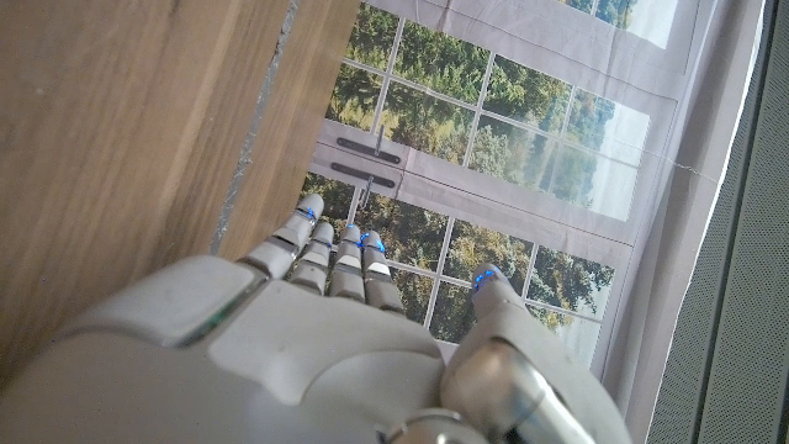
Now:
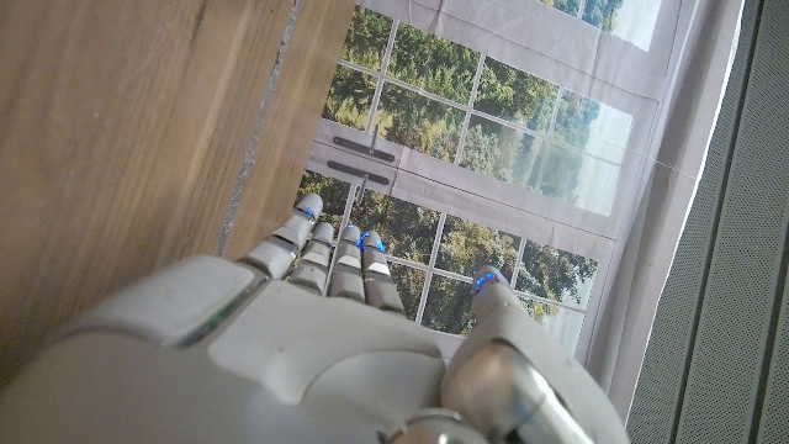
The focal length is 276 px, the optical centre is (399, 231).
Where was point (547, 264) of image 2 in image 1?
[561, 271]
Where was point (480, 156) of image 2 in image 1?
[489, 157]
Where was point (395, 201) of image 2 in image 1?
[401, 205]
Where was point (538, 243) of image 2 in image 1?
[551, 249]
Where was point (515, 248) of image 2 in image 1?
[527, 254]
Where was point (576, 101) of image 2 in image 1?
[590, 101]
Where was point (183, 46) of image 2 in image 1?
[160, 19]
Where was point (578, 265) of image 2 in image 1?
[594, 273]
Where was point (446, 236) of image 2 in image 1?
[455, 241]
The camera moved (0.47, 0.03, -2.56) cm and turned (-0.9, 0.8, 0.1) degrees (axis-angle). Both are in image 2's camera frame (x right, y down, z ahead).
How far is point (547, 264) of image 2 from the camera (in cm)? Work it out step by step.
Match in image 1: (561, 271)
Lens distortion: small
Corrected for the turn = (561, 271) rotated by (0.9, -0.8, -0.1) degrees = (556, 266)
Parallax in x = 556 - 547 = 9 px, too small to triangulate
Depth: about 63.7 cm
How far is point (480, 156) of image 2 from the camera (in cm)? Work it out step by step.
Match in image 1: (489, 157)
Lens distortion: small
Corrected for the turn = (489, 157) rotated by (0.9, -0.8, -0.1) degrees = (485, 153)
Parallax in x = 485 - 480 = 5 px, too small to triangulate
Depth: about 60.4 cm
